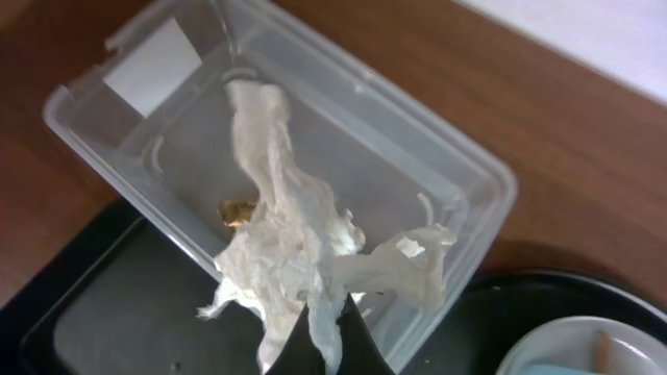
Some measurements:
(1) What's the distance to the white label from the camera position, in cm? Return JSON.
Solution: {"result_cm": 31.1}
(2) I need the length of the white label. [cm] Return JSON.
Solution: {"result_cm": 8.2}
